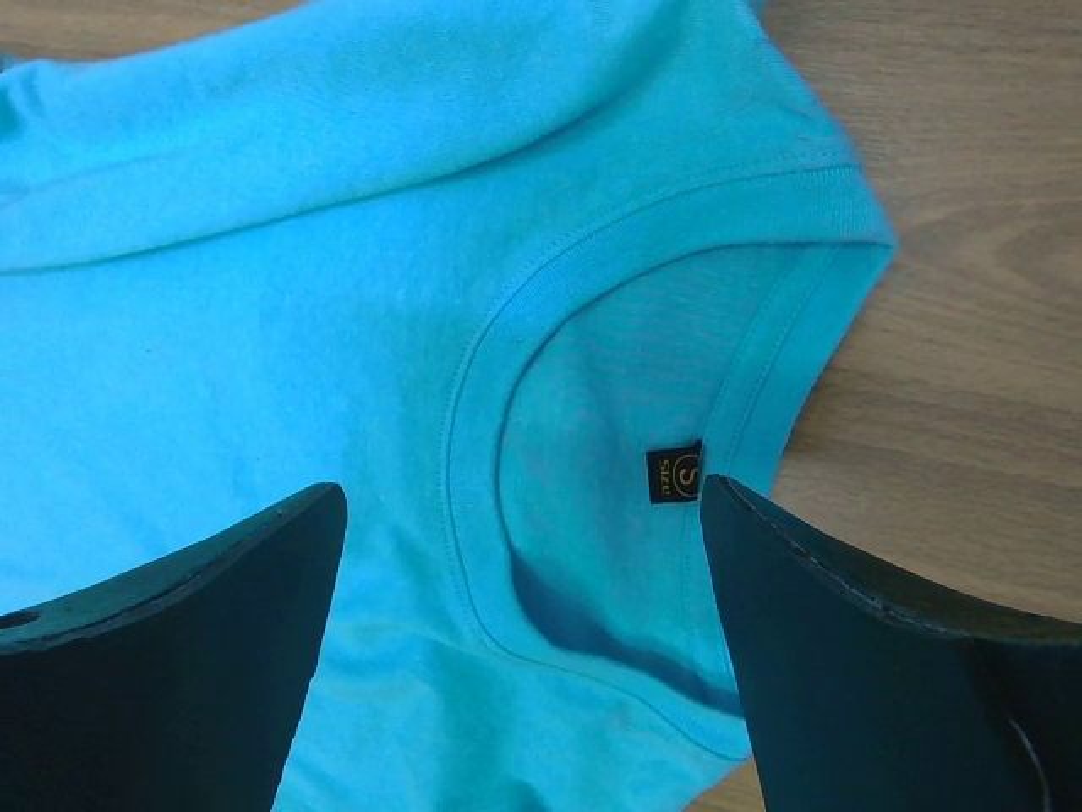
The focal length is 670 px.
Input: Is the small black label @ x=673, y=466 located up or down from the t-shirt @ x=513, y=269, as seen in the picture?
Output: Down
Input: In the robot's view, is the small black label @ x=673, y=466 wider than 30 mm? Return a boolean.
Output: False
